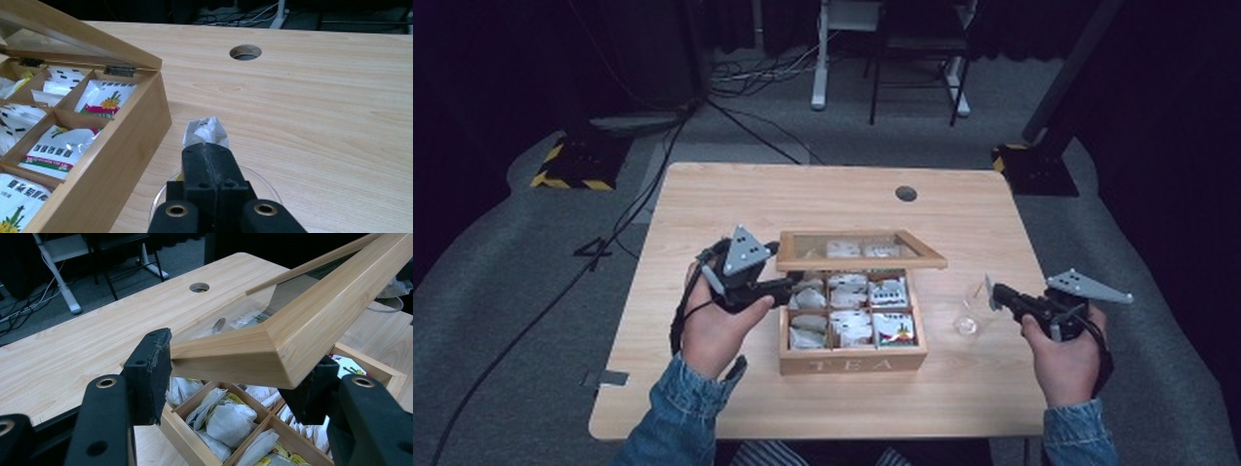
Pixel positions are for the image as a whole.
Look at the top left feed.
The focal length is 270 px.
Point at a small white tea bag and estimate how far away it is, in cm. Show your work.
Pixel: (204, 130)
Edge pixels: (186, 132), (225, 132)
Apparent size = 225 - 186 = 39 px
Physical size ≈ 2.5 cm
Depth = focal length * physical size / apparent size = 270 * 2.5 / 39 = 17.3 cm
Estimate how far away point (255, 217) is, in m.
0.068
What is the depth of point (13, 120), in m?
0.256
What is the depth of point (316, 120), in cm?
30.3
